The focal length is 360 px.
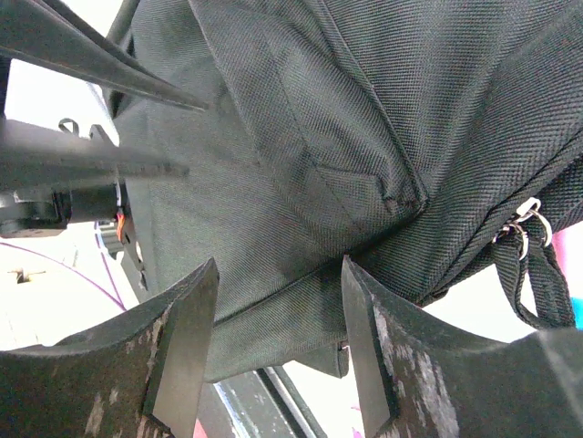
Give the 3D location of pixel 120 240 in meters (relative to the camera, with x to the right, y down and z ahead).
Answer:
(-0.214, 0.024, 0.439)

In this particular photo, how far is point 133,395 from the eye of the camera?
7.4 cm

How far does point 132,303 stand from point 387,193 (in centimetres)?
41.7

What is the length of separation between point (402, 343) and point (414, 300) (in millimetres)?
63

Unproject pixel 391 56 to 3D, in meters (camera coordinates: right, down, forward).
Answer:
(0.038, -0.065, 0.141)

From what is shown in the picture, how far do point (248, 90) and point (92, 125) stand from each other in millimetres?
371

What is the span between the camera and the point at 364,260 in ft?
0.493

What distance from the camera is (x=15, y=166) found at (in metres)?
0.109

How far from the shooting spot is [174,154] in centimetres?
21.7

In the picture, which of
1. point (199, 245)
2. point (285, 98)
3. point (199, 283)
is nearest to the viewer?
point (199, 283)

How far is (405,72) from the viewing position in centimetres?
13.8

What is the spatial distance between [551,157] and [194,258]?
18.2 cm

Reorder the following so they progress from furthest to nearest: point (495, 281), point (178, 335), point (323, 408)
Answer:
point (323, 408)
point (495, 281)
point (178, 335)

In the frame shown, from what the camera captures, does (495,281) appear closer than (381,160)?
No

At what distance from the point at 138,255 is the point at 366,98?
355 mm

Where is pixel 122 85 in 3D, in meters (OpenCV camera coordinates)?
(-0.059, -0.047, 0.123)

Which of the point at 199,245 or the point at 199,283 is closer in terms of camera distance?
the point at 199,283

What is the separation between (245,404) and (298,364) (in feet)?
0.301

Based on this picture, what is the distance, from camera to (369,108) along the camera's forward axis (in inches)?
5.44

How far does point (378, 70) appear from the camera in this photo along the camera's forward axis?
0.474 feet

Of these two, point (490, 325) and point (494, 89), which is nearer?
point (494, 89)

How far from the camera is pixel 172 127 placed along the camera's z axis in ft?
0.707

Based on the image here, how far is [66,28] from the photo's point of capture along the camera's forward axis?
0.347 ft
